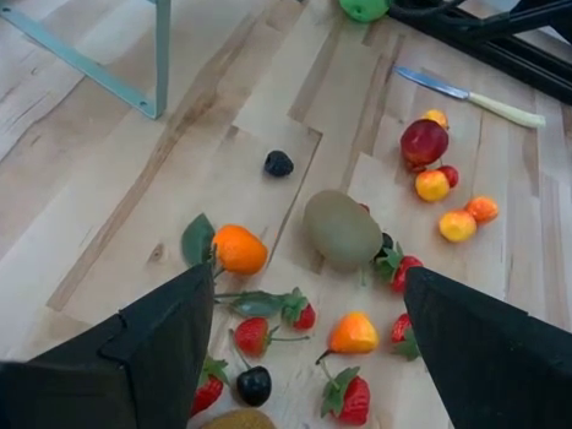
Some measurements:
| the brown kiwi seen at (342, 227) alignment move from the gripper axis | right by 43mm / down by 65mm |
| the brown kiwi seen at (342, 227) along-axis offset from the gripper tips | 200mm |
